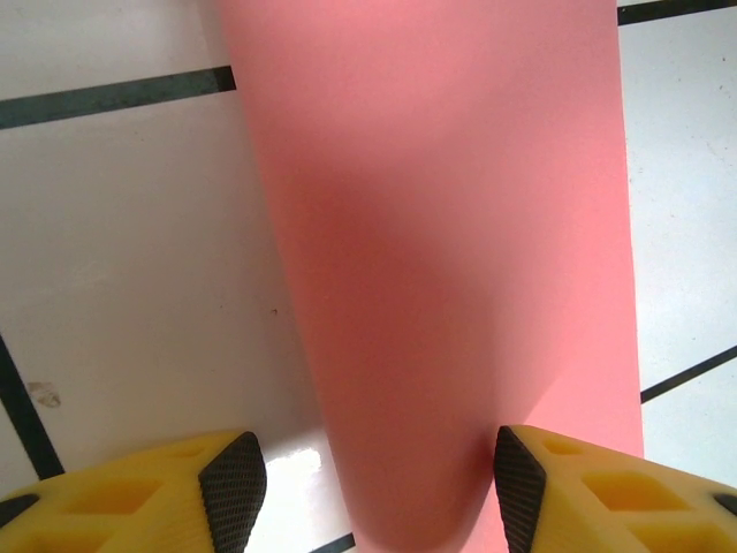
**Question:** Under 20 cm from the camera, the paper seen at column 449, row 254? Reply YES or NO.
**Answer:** YES.

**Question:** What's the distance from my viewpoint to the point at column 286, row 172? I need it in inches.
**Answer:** 3.2

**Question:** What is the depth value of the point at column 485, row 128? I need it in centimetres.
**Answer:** 9.4

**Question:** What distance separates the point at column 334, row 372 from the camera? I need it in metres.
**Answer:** 0.093

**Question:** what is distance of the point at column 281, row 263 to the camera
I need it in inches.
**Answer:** 3.4

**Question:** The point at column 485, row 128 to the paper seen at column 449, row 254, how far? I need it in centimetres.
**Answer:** 2.7

